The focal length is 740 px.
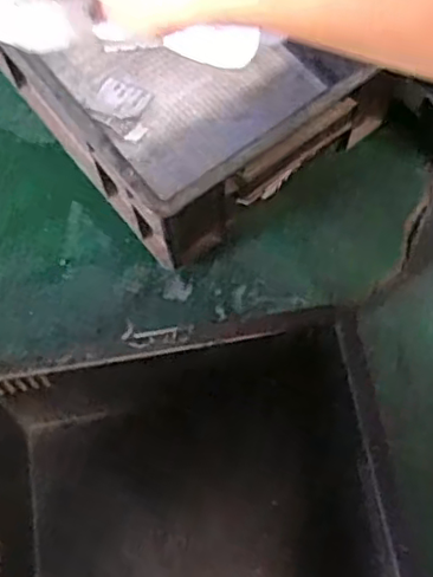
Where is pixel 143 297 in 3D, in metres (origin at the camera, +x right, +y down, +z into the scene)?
(-0.059, 0.007, 0.613)

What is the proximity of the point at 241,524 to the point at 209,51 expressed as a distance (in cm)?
32.4

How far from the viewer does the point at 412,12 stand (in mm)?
341

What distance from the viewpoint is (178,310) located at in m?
0.609

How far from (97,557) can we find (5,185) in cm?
31.9

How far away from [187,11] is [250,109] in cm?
26.2

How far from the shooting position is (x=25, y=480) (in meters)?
0.559

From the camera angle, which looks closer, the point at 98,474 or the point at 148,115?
the point at 98,474

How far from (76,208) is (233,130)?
6.13 inches

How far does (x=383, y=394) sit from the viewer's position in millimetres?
591

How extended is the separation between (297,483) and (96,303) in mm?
214

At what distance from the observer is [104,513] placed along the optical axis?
0.548 meters

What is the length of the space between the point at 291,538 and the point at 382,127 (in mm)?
349

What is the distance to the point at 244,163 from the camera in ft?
1.721

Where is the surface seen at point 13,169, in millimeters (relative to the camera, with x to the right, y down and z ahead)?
(-182, -107, 662)

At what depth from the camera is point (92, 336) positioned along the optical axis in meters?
0.607

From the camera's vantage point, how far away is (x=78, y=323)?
2.005 ft

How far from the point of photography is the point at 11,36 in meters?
0.461

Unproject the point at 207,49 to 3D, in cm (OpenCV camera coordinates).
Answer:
(-0.6, -15.4, 46.7)

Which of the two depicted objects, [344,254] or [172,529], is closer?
[172,529]

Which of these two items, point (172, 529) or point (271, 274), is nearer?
point (172, 529)
